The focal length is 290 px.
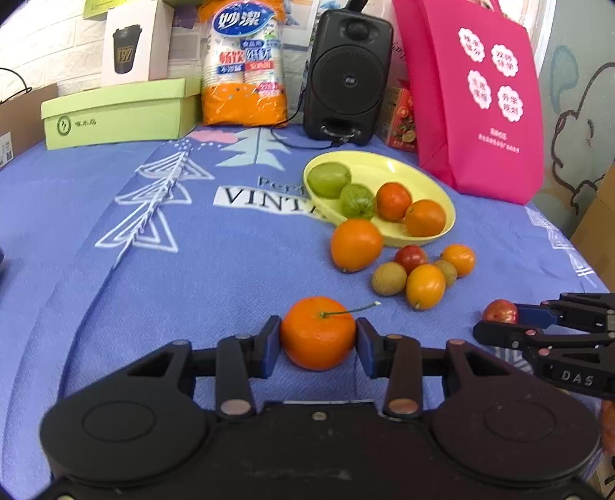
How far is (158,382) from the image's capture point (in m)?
0.063

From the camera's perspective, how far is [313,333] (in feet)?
0.427

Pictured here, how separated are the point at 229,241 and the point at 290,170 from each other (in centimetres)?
15.4

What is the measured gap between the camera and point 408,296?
0.203 metres

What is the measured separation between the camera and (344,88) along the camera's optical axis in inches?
15.52

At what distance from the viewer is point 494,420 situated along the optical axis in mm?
47

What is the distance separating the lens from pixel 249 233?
241 mm

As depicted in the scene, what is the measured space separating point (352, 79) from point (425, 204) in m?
0.254

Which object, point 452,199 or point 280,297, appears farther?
point 452,199

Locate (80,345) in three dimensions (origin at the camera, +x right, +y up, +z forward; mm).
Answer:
(-144, -56, 122)

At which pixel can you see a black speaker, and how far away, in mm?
(346, 77), 383 mm

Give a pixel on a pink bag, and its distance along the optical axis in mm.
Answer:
(473, 96), 370 mm

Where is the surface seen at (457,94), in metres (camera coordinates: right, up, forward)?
(0.215, 0.245, 0.354)

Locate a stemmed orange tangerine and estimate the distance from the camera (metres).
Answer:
[318,332], 0.130 metres

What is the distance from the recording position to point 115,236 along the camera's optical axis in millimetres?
198

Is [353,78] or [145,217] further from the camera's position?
[353,78]

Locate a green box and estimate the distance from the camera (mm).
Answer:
(115, 114), 313 mm

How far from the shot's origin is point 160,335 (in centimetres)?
14.7

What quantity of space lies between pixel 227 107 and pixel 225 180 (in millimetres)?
193

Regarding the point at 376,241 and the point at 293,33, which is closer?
the point at 376,241

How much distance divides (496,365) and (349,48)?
44.9cm
